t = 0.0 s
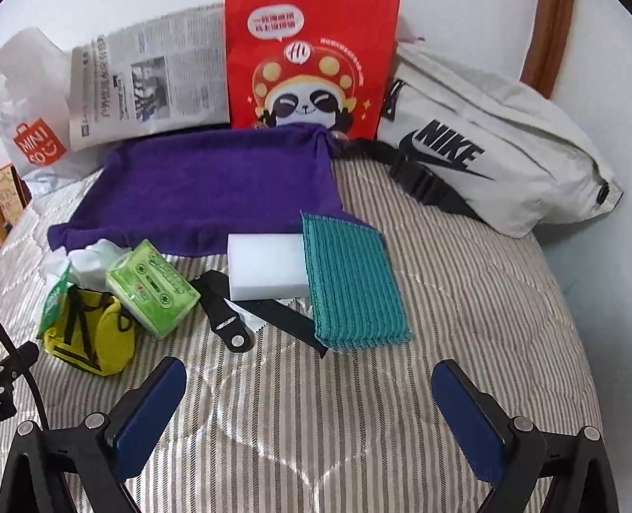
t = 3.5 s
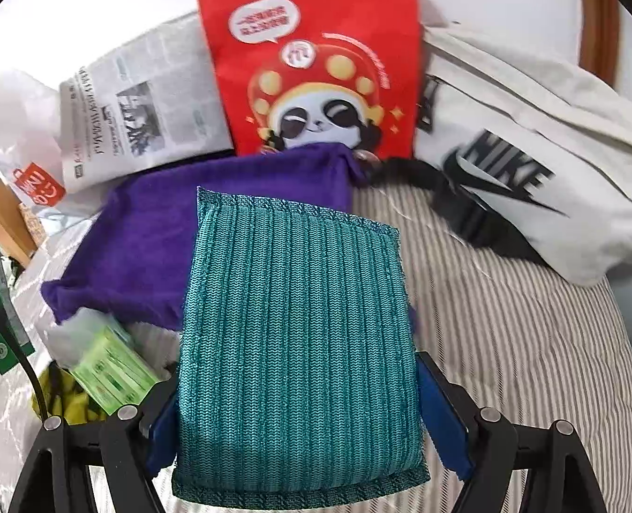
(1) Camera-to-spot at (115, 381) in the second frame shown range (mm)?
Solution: Around 158 millimeters.
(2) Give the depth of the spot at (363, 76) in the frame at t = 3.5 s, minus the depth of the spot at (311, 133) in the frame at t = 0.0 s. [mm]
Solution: -137 millimeters.
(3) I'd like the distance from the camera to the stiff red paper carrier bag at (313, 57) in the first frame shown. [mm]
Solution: Around 328 millimeters.
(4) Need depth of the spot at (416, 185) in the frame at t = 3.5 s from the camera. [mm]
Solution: Around 327 millimeters.
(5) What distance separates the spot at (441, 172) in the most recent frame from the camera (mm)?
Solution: Around 285 millimeters.
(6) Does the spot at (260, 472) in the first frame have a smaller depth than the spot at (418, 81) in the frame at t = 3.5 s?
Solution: Yep.
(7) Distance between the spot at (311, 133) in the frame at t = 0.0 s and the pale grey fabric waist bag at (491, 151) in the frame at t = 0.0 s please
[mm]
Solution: Around 253 millimeters.
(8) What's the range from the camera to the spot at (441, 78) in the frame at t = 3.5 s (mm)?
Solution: Around 242 millimeters.
